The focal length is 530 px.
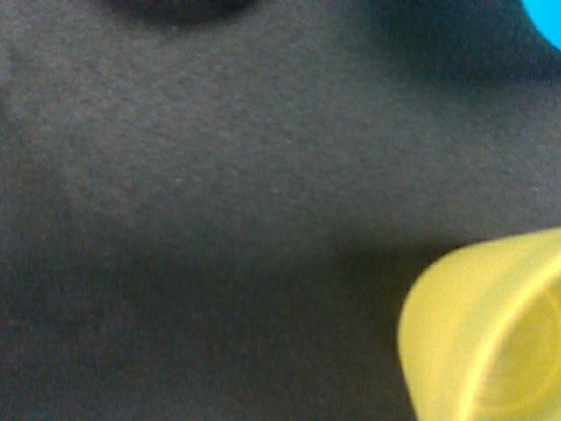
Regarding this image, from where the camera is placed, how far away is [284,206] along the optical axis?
16.4cm

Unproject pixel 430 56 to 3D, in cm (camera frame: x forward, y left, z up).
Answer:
(16.3, -4.5, 4.7)

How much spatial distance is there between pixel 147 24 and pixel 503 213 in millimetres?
122

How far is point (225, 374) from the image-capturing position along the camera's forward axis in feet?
0.537

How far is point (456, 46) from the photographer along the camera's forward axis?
0.534ft

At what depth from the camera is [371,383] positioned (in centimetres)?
16.3

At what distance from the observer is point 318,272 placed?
0.536 feet

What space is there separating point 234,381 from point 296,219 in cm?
5.3

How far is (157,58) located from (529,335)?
14.1cm

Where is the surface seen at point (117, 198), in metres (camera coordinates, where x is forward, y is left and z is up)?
(0.164, 0.050, 0.004)

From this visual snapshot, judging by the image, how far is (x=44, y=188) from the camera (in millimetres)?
165

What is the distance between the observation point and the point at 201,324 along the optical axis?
0.538 ft

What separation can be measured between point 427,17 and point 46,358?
155mm

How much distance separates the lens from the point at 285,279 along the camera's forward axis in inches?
6.44

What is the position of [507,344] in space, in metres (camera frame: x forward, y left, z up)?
(0.162, -0.068, -0.040)

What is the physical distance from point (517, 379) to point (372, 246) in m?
0.058

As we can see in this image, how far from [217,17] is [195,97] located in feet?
0.083

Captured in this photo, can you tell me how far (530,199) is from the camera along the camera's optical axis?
6.39 inches
